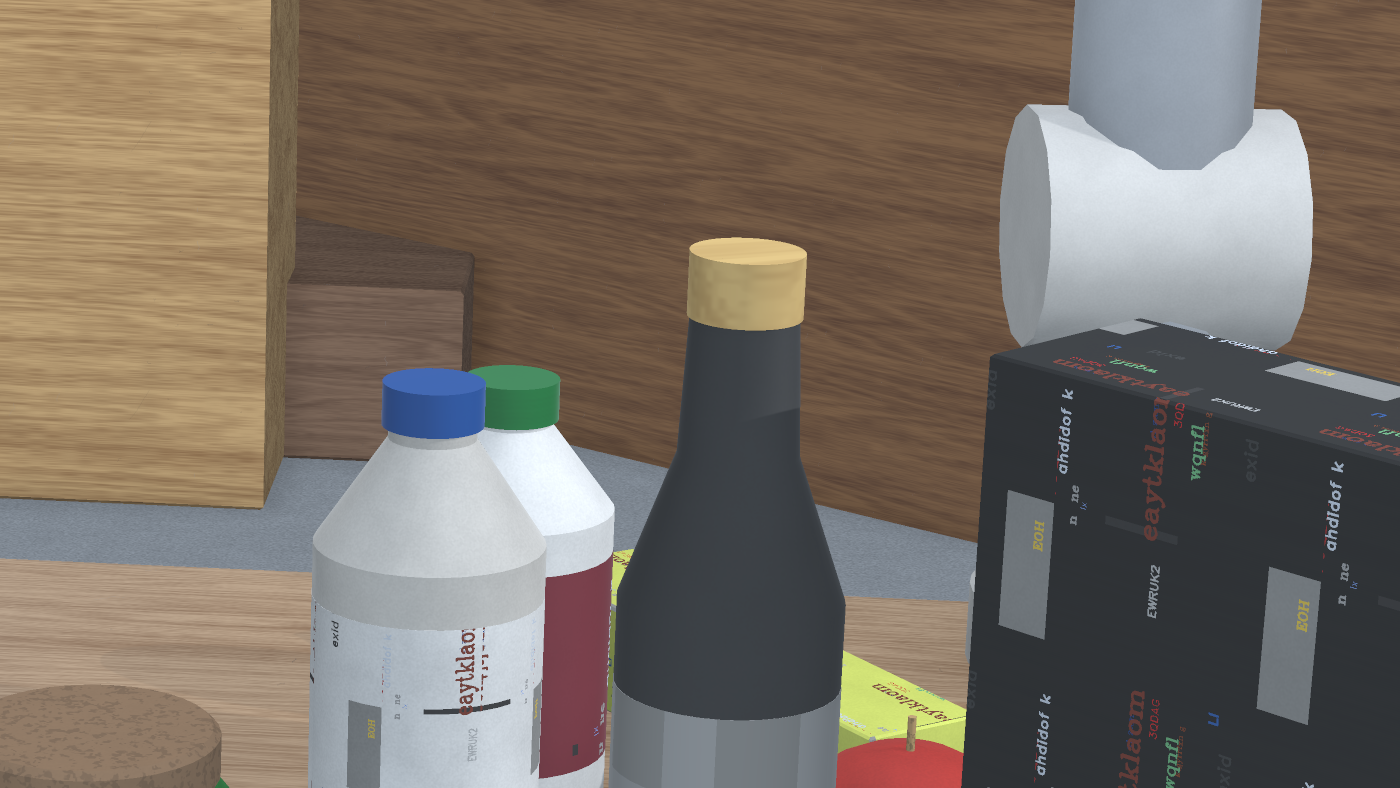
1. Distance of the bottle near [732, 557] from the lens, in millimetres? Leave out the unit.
973
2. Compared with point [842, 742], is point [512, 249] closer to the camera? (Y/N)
N
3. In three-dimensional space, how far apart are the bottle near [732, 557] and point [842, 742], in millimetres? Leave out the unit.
244
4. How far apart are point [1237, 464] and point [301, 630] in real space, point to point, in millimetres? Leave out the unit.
553
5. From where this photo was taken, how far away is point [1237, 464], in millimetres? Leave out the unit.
905
